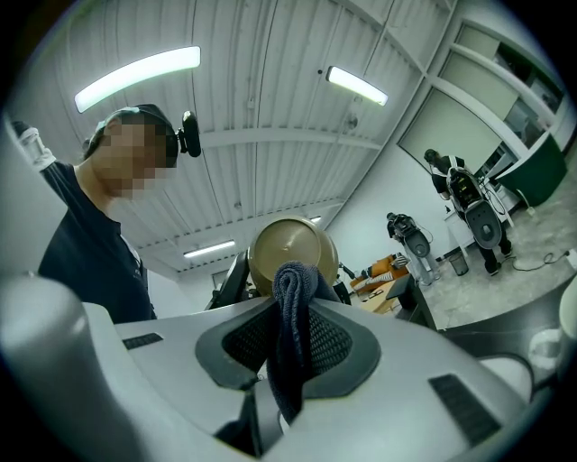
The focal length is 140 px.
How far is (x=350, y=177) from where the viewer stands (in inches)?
133.43

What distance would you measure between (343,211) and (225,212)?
11.632ft

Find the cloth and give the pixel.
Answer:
(291,336)

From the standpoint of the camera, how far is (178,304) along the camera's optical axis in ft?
10.827

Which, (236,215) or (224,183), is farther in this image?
(236,215)

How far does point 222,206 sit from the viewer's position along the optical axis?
95.78 inches

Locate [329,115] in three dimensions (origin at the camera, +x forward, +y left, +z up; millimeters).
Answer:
(1688, -622, 1790)

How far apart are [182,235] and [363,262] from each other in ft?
16.453

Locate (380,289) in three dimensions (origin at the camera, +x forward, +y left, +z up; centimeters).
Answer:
(176.8, -140.7, -89.7)

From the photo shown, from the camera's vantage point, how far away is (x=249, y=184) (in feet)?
7.556

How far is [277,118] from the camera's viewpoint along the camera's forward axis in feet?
4.949

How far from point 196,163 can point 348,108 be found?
2.298 m

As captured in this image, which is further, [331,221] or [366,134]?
[331,221]

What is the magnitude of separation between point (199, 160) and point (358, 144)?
2.742 meters

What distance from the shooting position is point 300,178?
8.915 ft

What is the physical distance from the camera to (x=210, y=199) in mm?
2180

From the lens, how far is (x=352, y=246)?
4.323m

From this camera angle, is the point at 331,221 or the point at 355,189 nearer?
the point at 355,189
